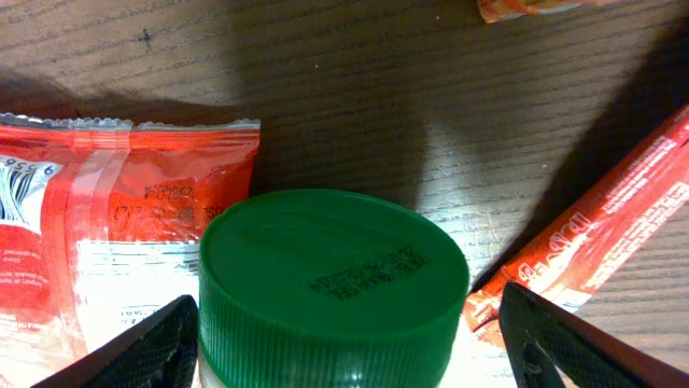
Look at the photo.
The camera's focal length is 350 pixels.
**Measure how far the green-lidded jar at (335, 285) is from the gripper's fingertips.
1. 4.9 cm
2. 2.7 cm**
2

